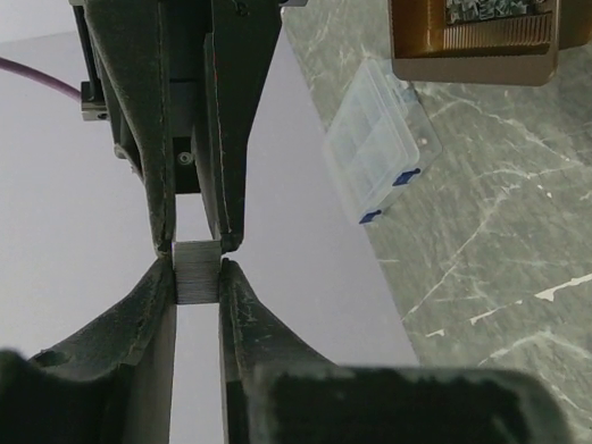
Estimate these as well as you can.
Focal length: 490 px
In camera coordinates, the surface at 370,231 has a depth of 76.2 cm.
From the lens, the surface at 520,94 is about 43.6 cm away.
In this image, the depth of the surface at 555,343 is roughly 47.1 cm.
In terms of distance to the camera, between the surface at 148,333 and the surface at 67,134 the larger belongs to the surface at 67,134.
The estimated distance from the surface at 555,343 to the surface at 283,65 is 60.8 cm.
